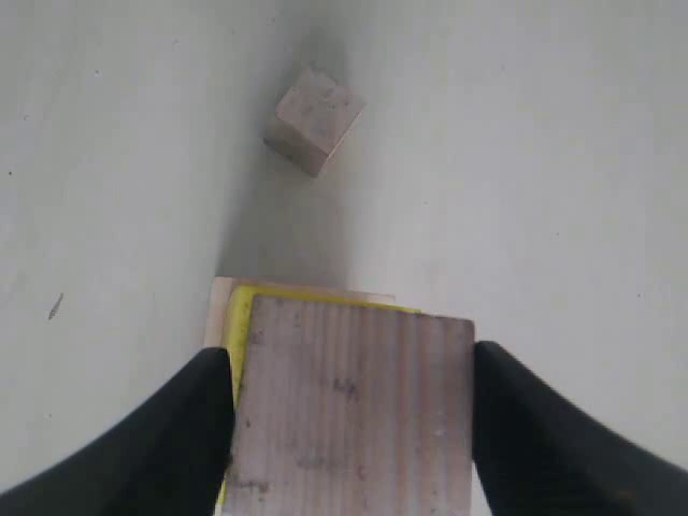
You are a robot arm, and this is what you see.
Which sits closer to the camera, pixel x=533, y=29 or pixel x=167, y=420, in this frame?
Pixel x=167, y=420, it seems.

Give me the range from the camera to pixel x=199, y=368. [centimeters] Roughly is fine.
I'd say 10 centimeters.

How far off is pixel x=209, y=291 from whoever took this picture? [centimeters] Roughly is fine.
I'd estimate 30 centimeters.

Relative to the camera, is pixel x=108, y=214 farther off than pixel x=255, y=433? Answer yes or no.
yes

I want to know how far pixel x=101, y=369 is from the camera. [centimeters] Roughly is fine.
Estimated at 28 centimeters.

Now find how far pixel x=209, y=291 is from pixel x=101, y=369. [centimeters] Roughly is fine.
Just about 7 centimeters.

I'm wondering how far pixel x=108, y=214 is from pixel x=167, y=420. [centimeters] Roughly is fine.
Straight line: 24 centimeters.

How far apart, point to point, are pixel x=255, y=433 and pixel x=533, y=29? [centimeters] Roughly is fine.
Looks like 39 centimeters.

